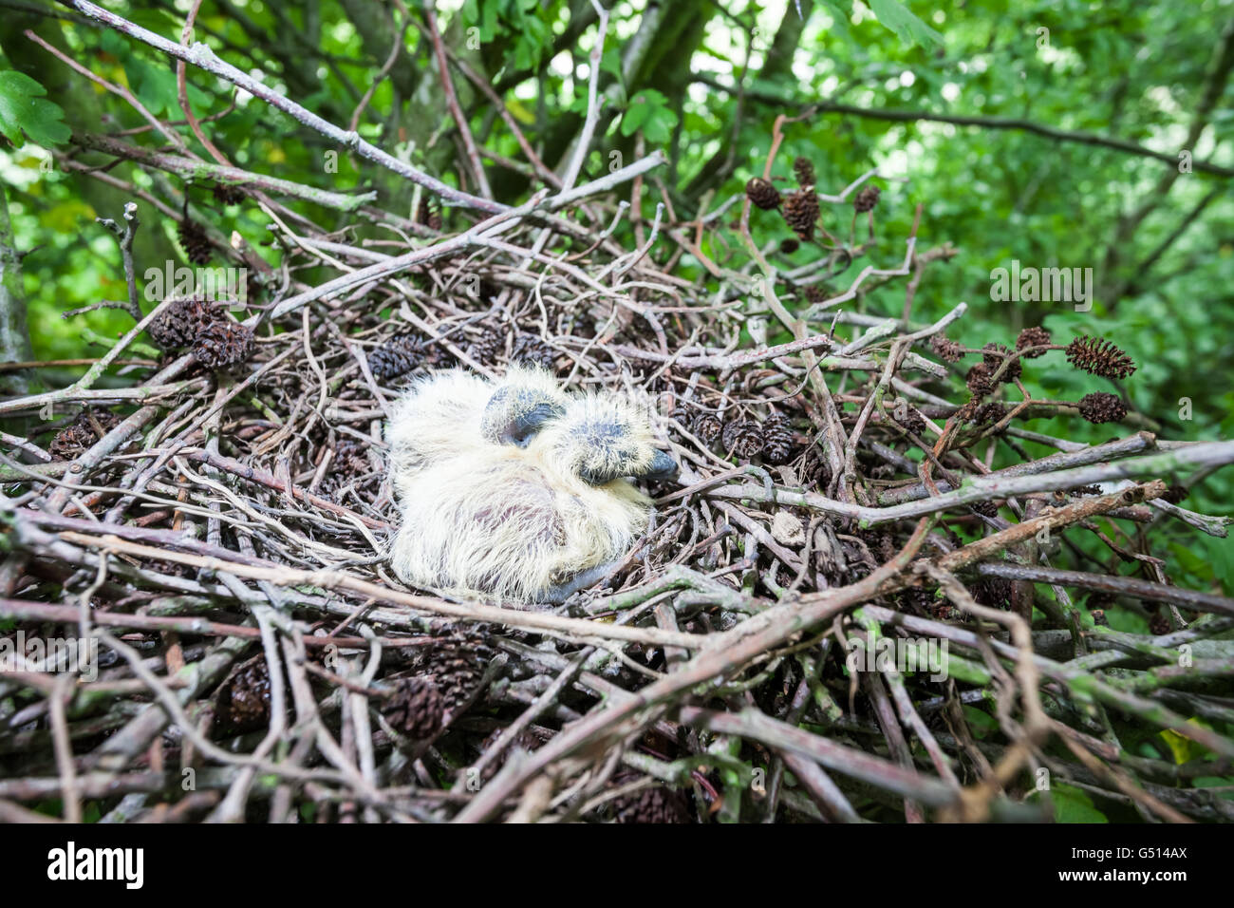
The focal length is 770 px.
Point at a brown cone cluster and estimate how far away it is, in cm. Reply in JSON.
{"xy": [202, 332], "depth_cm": 22.2}
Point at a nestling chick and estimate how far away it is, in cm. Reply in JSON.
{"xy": [516, 484], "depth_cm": 23.3}
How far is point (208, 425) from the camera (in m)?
0.218
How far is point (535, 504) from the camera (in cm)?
22.6
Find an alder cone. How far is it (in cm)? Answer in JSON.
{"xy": [650, 805], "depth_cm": 14.8}
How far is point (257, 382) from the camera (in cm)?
24.0
